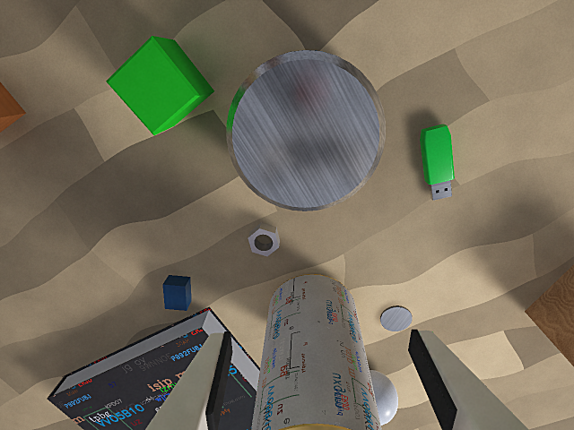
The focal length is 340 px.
Q: Alignment to the plug, two components please: lateral and vertical. Report lengths in mm. No need to be exact. Tell me briefly.
A: Move the gripper 80 millimetres to the right and 36 millimetres up.
Q: To line the hand up with the cube at (160, 84), how far left or right, and how far up or down, in mm? No need to be exact. Tell me briefly.
A: About 76 millimetres to the left and 80 millimetres up.
Q: how far r the fingers from the nut
Report lengths in mm. No need to be exact. Tell me briefly.
A: Distance is 127 millimetres.
Q: what is distance of the can at (314, 361) to the camera
Report lengths in mm. No need to be exact. Tell me briefly.
A: That's 175 millimetres.
Q: how much the gripper must go left-right, up-down and front-back for touching the can at (306, 130), in mm? No need to be exact. Tell me briefly.
A: Roughly 2 millimetres to the left, 58 millimetres up and 87 millimetres forward.
Q: aligned with the can at (314, 361) within 20 millimetres? Answer yes or no.
A: No
